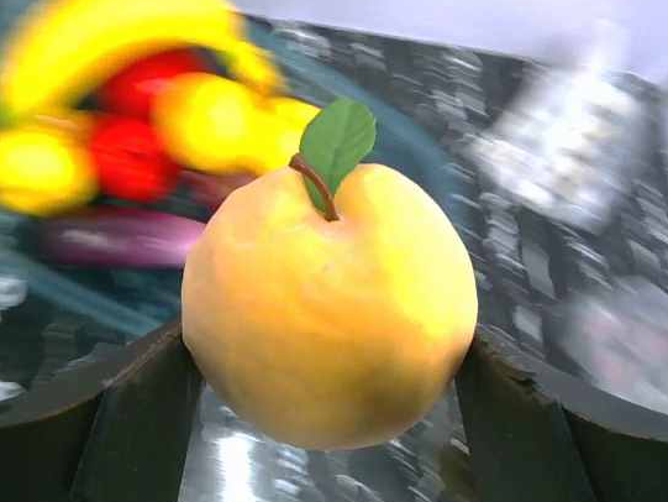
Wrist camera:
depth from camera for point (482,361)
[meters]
about 0.116 m

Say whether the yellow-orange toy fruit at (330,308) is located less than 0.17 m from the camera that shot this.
yep

